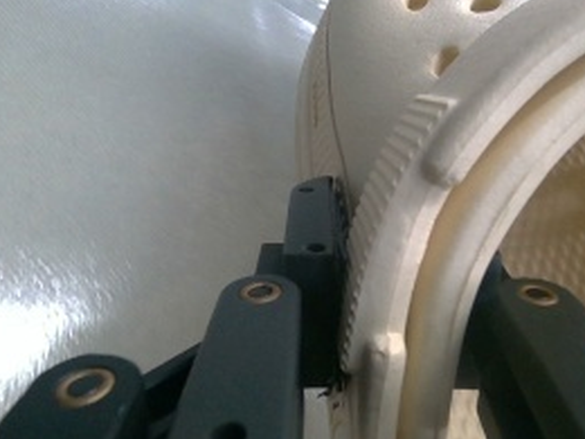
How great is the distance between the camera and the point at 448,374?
0.07 m

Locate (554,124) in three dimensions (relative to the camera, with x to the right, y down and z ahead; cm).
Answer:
(3.7, -1.3, 6.6)

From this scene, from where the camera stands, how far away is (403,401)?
7.3 cm

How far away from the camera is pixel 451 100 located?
0.07 meters

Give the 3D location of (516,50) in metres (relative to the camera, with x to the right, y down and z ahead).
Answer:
(0.030, -0.023, 0.064)

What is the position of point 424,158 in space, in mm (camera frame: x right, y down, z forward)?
(18, -8, 66)

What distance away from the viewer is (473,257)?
6.9cm

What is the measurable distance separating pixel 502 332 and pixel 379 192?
0.03 meters

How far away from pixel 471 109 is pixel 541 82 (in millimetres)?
10

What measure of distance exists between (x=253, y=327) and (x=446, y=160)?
0.113 feet

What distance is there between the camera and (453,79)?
7.0 centimetres

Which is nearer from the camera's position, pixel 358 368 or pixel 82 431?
pixel 82 431

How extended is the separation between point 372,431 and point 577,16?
66 millimetres

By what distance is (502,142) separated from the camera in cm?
6.7

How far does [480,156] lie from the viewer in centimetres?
6.8

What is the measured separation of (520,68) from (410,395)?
0.163 ft

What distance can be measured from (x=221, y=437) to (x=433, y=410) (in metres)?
0.04

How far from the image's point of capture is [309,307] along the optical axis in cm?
8.0

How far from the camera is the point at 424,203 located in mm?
68
